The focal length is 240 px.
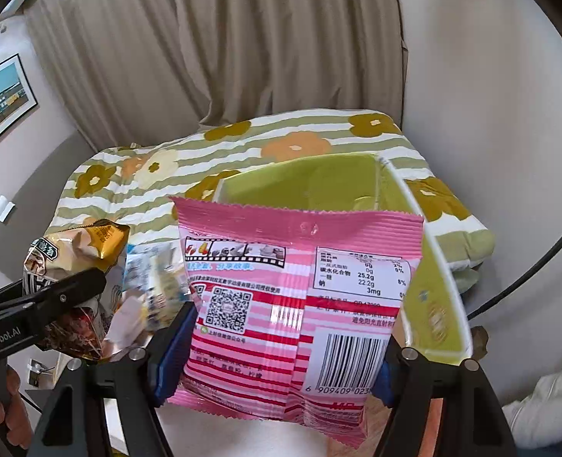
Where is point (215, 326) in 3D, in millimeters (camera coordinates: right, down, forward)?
(-25, 38, 83)

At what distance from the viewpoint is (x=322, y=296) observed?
3.26 inches

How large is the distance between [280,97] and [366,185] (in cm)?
110.1

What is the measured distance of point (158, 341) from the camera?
2.98 inches

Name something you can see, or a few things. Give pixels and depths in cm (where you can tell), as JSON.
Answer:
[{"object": "pink striped snack bag", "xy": [294, 301], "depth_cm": 8.3}, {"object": "chip bag", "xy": [71, 259]}, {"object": "white table", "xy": [271, 447]}]

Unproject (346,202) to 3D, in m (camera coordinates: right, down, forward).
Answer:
(0.105, -0.042, 0.368)

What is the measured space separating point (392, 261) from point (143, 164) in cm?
129.8

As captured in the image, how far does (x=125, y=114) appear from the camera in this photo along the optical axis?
44.58 inches

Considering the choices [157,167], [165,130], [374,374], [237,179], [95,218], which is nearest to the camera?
[374,374]

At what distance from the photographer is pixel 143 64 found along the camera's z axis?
2.970 feet

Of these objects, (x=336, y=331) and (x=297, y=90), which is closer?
(x=336, y=331)

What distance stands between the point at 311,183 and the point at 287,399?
311 mm

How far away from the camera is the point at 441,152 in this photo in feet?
2.989

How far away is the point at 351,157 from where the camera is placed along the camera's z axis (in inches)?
12.78

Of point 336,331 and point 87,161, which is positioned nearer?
point 336,331

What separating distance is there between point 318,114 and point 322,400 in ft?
3.885

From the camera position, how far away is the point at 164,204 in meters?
0.819

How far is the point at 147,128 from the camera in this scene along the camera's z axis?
1247 millimetres
